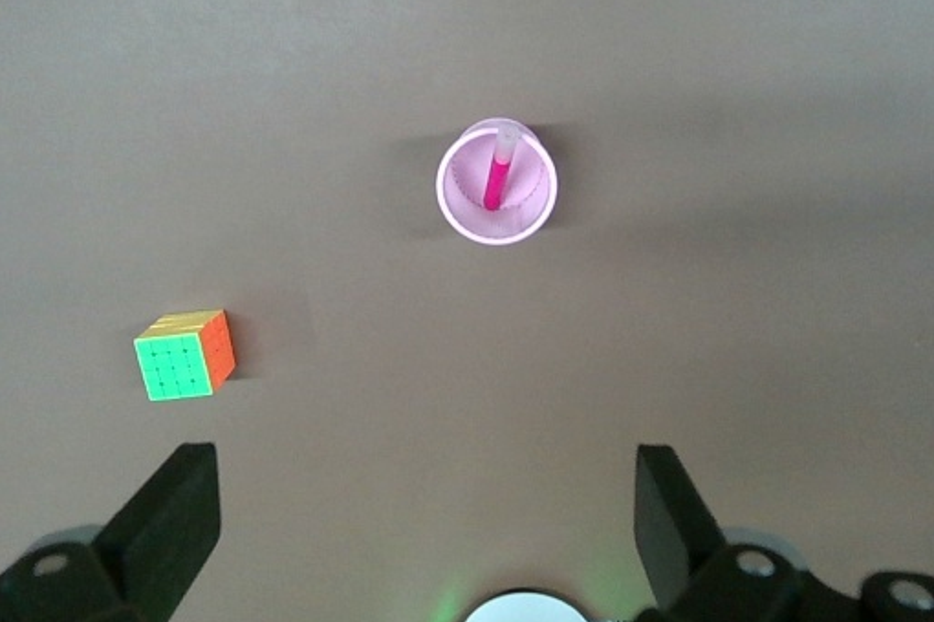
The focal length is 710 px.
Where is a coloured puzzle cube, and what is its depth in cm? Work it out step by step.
Position in the image: (184, 350)
Edge pixels: (177, 313), (193, 395)
Size in pixels = sqrt((193 - 177)**2 + (395 - 313)**2) = 84 px
Actual size ~ 8.0 cm
Depth = focal length * actual size / size in pixels = 710 * 8.0 / 84 = 67.6 cm
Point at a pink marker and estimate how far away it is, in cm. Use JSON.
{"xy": [510, 134], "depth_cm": 51.8}
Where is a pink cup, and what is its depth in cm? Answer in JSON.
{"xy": [510, 220], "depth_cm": 59.1}
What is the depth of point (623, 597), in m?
0.73
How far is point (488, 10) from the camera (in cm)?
59.6
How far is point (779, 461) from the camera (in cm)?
68.4
